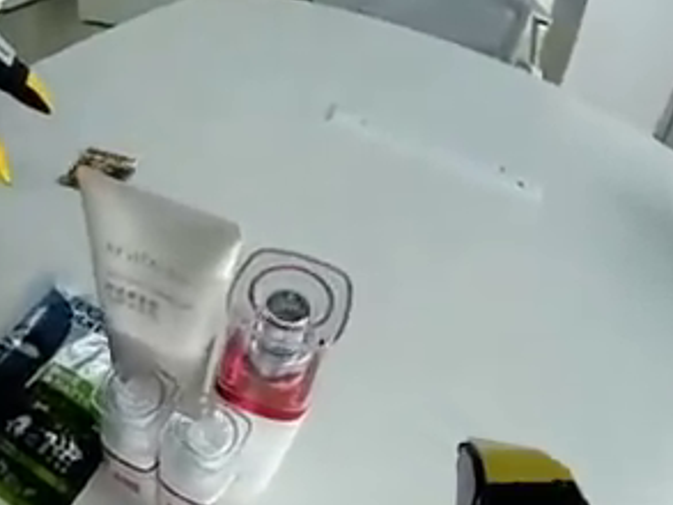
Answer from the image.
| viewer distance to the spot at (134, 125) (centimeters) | 50.0 |
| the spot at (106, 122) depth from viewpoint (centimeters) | 49.5 |
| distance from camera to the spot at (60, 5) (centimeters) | 280.4 |
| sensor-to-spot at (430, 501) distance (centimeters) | 27.5 |
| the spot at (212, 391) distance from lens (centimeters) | 16.7 |
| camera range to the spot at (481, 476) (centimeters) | 9.4 |
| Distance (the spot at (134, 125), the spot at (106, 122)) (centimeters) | 3.4 |
